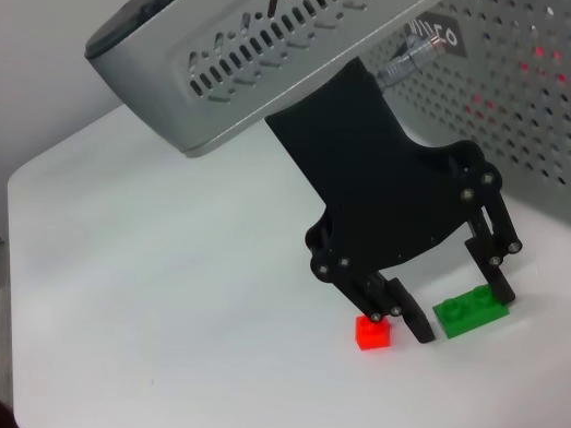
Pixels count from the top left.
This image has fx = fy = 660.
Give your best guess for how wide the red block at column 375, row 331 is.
0.7 inches
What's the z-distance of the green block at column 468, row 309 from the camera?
12.7 inches
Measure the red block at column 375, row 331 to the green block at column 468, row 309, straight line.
1.8 inches
